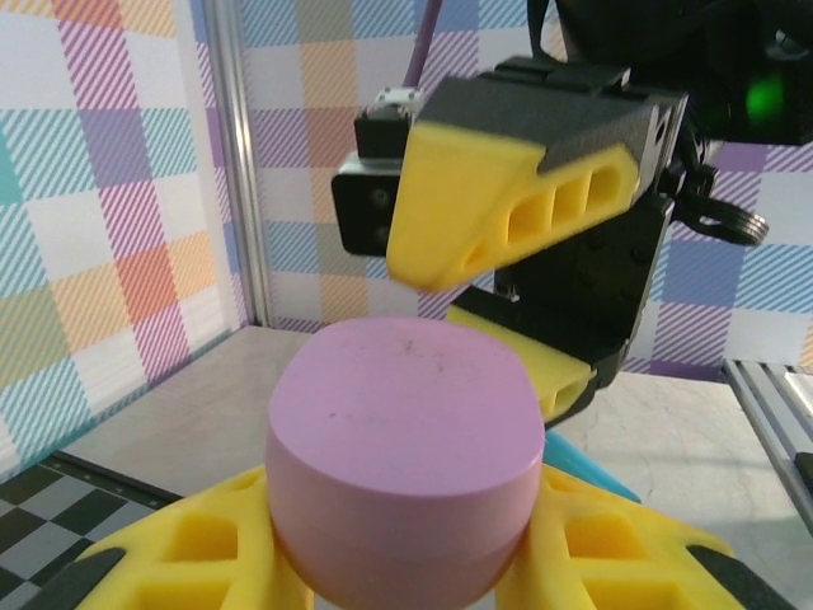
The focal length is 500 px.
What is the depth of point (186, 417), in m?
0.586
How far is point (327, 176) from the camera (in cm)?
78.5
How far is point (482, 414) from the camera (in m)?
0.070
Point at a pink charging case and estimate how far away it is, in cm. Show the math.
Location: (408, 428)
Endpoints: (266, 463), (540, 463)
Size in pixels = 540 - 266 = 274 px
Real size: about 3.7 cm
Distance = focal length * real size / size in pixels = 500 * 3.7 / 274 = 6.8 cm
